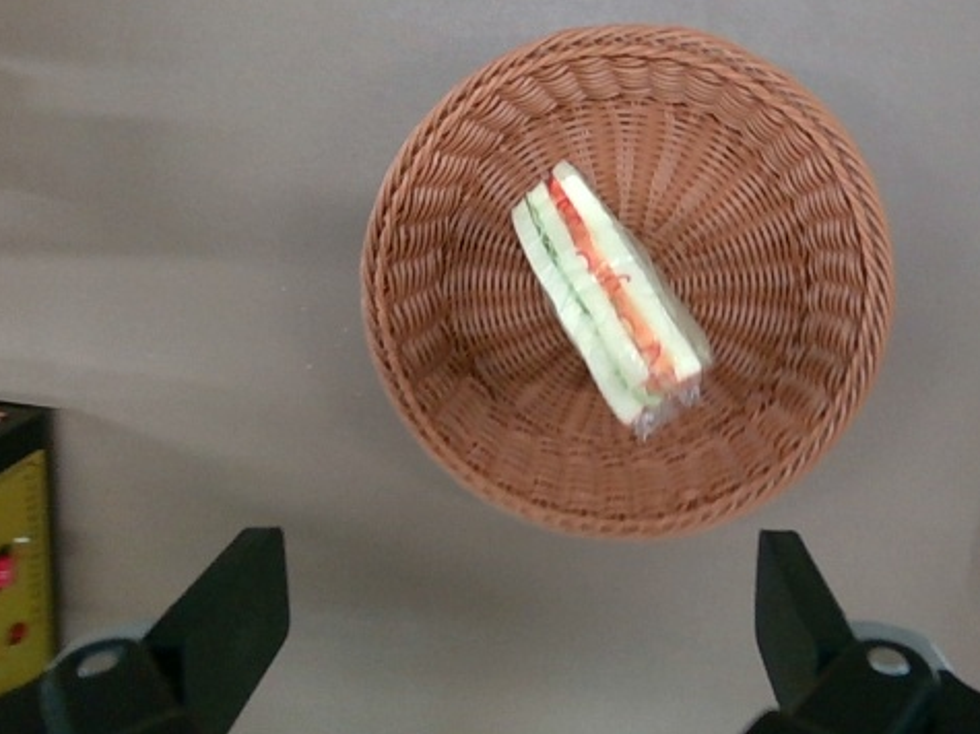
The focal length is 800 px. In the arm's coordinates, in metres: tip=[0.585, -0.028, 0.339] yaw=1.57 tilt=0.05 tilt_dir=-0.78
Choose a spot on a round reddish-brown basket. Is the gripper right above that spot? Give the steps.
Round reddish-brown basket: pixel (716, 159)
Going straight down, the gripper lands at: (578, 288)
Offset right in the image ≈ 0.078 m
Offset up in the image ≈ 0.061 m
Image right, in the arm's axes = (cos(yaw), sin(yaw)) = (cos(1.57), sin(1.57)) = (0.001, 1.000)
Image up, in the arm's axes = (-sin(yaw), cos(yaw)) = (-1.000, 0.001)
Move = offset right · image right + offset up · image up = 0.078 · (0.001, 1.000) + 0.061 · (-1.000, 0.001) = (-0.061, 0.078) m
Target = tip + move = (0.585, -0.028) + (-0.061, 0.078) = (0.524, 0.050) m
Length of the move = √((-0.061)² + 0.078²) = 0.099 m
Lined up (within 0.02 m)? 0.099 ≥ 0.02, so no
